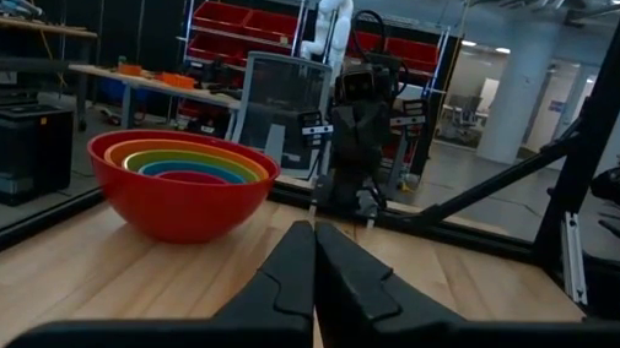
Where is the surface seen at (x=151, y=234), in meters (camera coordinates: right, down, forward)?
(-0.204, 0.078, 0.498)

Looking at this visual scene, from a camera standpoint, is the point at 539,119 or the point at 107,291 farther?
the point at 539,119

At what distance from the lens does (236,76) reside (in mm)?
3377

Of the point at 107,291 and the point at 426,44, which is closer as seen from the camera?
the point at 107,291

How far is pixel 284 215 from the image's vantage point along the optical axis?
712 mm

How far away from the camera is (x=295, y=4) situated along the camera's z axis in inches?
140.69

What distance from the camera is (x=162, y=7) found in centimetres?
351.0

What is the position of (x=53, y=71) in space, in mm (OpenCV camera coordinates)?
(-2117, -847, 3128)

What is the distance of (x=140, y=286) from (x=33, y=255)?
0.433 ft

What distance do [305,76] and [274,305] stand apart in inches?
85.15

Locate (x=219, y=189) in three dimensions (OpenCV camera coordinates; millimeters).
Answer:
(-104, 17, 450)

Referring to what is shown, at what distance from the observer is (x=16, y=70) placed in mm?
2897

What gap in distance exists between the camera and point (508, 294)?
594 millimetres

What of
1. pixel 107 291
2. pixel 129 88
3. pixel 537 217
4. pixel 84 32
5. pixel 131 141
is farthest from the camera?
pixel 537 217

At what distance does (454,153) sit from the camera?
510.7 cm

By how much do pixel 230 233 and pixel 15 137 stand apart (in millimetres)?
2073

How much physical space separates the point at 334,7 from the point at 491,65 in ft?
9.640

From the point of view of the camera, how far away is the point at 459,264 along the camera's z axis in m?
0.666

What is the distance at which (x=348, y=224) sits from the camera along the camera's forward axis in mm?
729

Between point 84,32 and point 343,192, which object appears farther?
point 84,32

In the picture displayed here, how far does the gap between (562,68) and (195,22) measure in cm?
406.3

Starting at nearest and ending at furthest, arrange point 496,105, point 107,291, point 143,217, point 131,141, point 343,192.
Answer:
point 107,291 → point 143,217 → point 131,141 → point 343,192 → point 496,105

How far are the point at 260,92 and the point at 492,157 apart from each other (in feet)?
11.661
